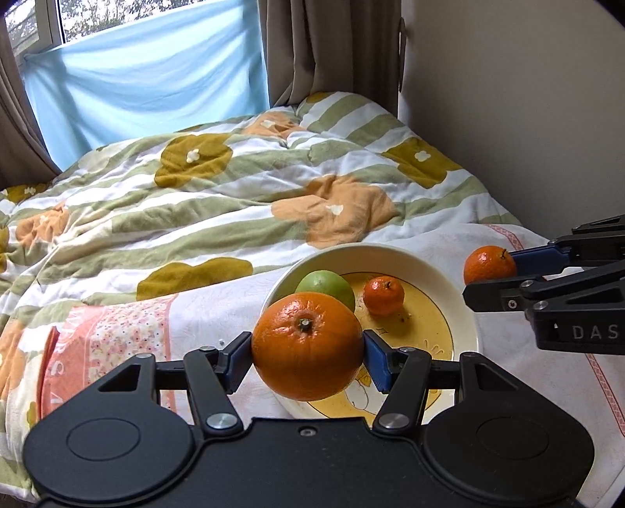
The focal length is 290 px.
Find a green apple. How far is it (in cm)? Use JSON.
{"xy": [322, 281], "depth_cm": 24.9}
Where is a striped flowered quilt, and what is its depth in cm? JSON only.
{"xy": [211, 203], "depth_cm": 68.8}
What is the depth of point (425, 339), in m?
0.260
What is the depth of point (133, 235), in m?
0.639
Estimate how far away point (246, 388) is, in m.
0.241
